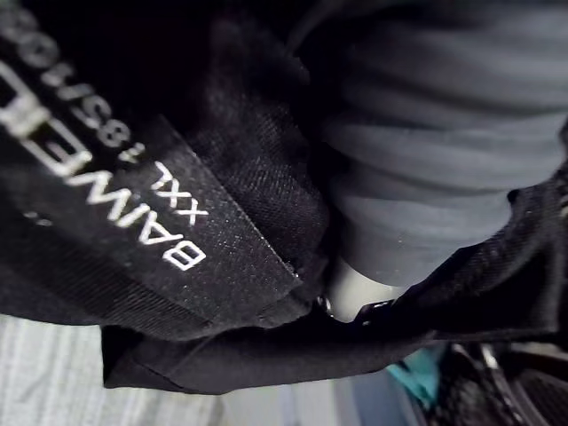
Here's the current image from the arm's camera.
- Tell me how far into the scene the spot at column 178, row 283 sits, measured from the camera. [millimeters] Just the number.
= 63
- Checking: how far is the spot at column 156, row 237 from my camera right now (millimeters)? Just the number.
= 54
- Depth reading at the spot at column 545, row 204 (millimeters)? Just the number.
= 78
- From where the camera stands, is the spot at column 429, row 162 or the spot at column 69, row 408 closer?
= spot at column 429, row 162
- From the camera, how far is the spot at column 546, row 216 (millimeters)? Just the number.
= 79
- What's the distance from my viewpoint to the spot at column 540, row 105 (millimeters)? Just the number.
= 50
